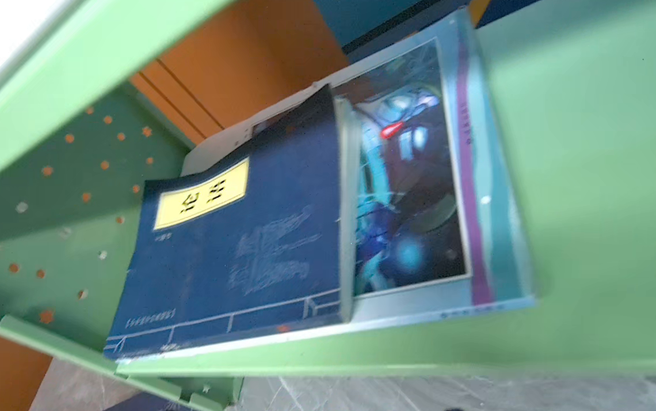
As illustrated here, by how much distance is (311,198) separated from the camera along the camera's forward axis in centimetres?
21.4

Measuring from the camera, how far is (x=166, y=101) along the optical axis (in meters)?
0.519

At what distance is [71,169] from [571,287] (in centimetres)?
32.3

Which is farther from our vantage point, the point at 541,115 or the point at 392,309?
the point at 541,115

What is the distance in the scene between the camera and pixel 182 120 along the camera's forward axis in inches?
21.33

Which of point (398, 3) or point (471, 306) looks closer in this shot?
point (471, 306)

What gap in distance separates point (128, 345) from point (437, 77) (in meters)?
0.249

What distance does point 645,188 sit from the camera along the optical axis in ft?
0.484

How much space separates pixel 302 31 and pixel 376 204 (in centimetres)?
30.3

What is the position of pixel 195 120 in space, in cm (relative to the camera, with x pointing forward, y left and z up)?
(54.1, 18.9, 11.2)

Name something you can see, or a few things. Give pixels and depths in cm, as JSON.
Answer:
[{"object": "teal picture magazine", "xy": [422, 196], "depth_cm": 19.2}, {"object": "navy book", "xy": [237, 256], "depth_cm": 22.9}]

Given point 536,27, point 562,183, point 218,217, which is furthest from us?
point 218,217

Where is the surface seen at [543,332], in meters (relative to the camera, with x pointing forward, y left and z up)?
(0.139, -0.075, -0.041)

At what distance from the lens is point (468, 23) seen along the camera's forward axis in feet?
0.794

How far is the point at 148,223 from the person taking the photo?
30.2 centimetres

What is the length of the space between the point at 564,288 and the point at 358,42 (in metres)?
0.370

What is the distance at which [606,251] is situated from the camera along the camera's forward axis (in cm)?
14.3

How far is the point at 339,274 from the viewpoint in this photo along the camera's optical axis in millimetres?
181
